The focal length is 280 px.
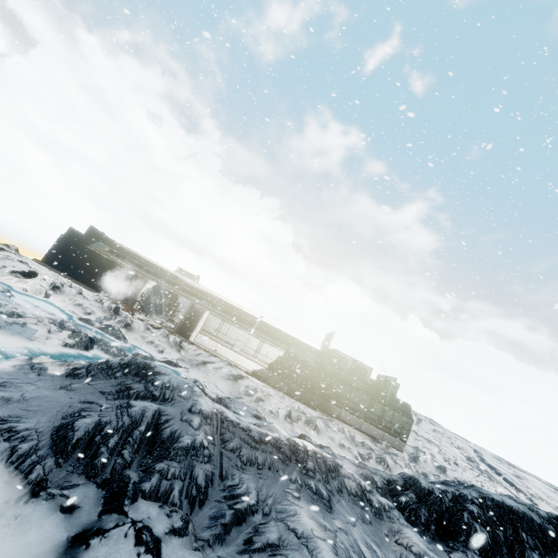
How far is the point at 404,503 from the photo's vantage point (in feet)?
32.0

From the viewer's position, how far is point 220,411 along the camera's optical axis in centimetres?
733

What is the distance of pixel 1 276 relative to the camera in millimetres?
15312

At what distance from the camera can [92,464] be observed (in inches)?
178

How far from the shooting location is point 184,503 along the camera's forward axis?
466 cm

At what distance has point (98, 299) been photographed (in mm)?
18531

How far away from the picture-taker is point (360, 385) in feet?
70.8

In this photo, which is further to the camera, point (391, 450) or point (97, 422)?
point (391, 450)

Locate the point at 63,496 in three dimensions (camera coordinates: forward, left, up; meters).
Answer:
(4.00, 3.10, -3.12)

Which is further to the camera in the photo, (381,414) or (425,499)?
(381,414)

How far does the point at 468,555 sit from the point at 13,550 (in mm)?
10997

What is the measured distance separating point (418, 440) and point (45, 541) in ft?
110

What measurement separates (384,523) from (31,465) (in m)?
7.98

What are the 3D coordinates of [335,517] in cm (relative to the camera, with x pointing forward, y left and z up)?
(614, -124, -524)

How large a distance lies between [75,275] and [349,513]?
82.4 ft

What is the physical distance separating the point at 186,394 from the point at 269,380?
50.7ft

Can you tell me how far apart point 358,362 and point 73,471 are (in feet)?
74.5

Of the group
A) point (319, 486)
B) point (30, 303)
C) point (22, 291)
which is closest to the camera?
point (319, 486)

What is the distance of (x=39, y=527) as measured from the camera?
11.8 feet

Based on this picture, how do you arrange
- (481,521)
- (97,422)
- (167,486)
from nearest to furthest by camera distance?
(167,486), (97,422), (481,521)

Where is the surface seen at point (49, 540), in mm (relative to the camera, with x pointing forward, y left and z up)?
(3494, 2877, -3270)

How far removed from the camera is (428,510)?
9.52 meters

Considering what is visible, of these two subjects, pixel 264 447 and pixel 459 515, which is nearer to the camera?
pixel 264 447
